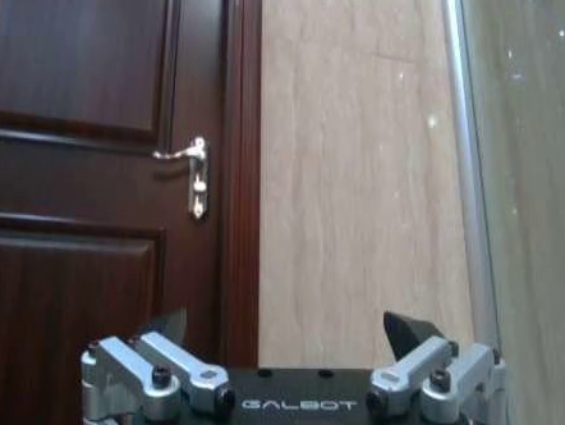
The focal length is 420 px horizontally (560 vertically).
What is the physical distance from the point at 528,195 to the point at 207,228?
2.688 ft

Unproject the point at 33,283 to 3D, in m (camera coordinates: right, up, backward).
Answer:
(-0.506, -0.108, -0.827)

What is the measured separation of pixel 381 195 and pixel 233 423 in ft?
2.90

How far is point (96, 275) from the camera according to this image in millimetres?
861

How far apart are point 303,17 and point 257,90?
8.40 inches

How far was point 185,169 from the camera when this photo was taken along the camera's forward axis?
3.129 ft

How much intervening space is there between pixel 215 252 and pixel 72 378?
1.119 feet

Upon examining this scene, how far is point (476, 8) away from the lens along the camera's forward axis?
45.35 inches

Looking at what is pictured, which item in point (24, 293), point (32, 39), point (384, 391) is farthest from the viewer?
point (32, 39)

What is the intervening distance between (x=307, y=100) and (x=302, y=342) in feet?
1.34

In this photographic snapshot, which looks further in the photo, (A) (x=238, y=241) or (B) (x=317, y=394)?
(A) (x=238, y=241)

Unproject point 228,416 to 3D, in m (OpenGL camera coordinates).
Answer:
(-0.016, -0.046, -0.126)

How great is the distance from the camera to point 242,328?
0.80 metres

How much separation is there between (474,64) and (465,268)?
1.382 feet

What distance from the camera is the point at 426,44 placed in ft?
3.61

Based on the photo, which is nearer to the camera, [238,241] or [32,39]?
[238,241]

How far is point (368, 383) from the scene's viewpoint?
135 mm

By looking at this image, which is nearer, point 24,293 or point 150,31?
point 24,293

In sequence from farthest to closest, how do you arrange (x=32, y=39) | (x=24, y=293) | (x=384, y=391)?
1. (x=32, y=39)
2. (x=24, y=293)
3. (x=384, y=391)

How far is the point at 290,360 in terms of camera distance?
2.722 feet

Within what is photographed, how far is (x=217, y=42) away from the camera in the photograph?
1.04 meters

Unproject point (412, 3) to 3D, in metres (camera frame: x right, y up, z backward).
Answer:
(0.351, 0.426, -1.115)

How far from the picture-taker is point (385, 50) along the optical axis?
1058 millimetres
